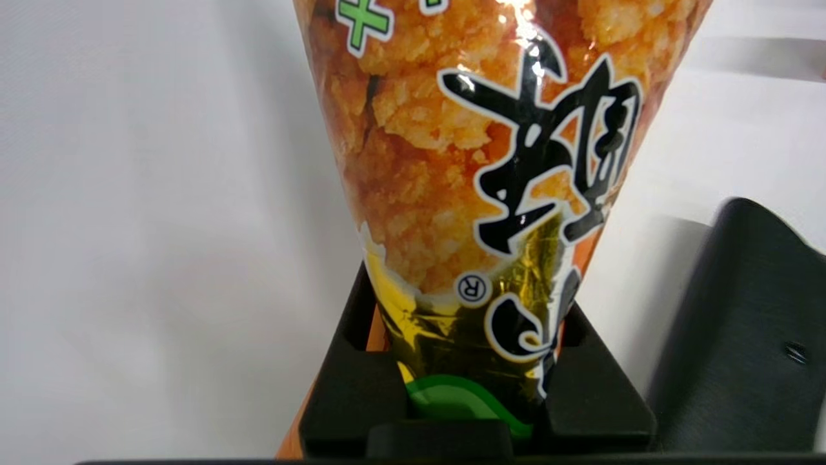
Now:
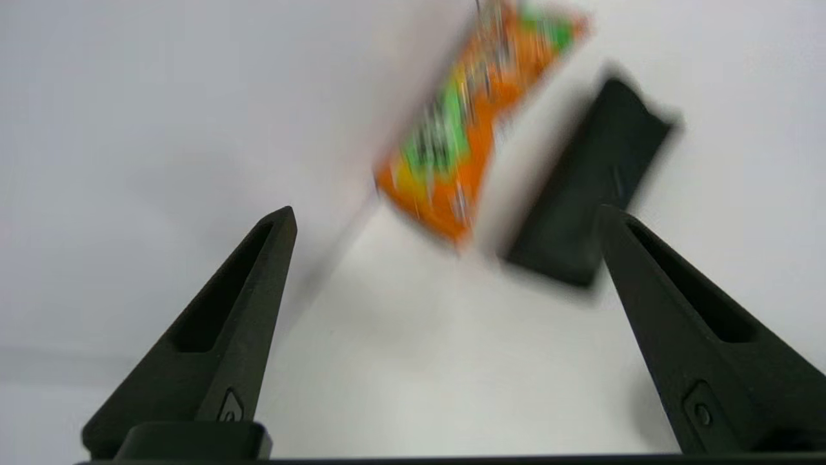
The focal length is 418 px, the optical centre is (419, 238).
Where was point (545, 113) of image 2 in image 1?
[636, 279]
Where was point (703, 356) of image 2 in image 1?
on the gripper
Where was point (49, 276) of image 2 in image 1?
out of view
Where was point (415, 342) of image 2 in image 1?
out of view
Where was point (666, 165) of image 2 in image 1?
out of view
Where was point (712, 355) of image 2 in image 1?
on the gripper
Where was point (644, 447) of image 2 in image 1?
out of view
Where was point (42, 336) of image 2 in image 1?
out of view
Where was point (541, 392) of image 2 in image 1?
out of view
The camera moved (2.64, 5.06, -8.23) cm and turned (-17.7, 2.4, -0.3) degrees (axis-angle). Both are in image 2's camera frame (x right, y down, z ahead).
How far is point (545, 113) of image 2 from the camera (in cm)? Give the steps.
Same point in image 1: (636, 279)
Lens distortion: small
Corrected for the turn = (636, 279) rotated by (17.7, -2.4, 0.3) degrees = (618, 150)
Shift in x = 618 - 545 = 73 px
Pixels from centre = 618 - 419 = 199 px
Depth = (focal length * move right - pixels from centre * move ahead) / shift = (418 * 2.64 - 199 * (-8.23)) / 73 = (1103.52 - (-1637.77)) / 73 = 2741.29 / 73 = 37.6 cm
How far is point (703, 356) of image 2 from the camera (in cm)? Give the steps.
Same point in image 1: it moves with the camera, so can't triangulate
Depth ~ 7.8 cm
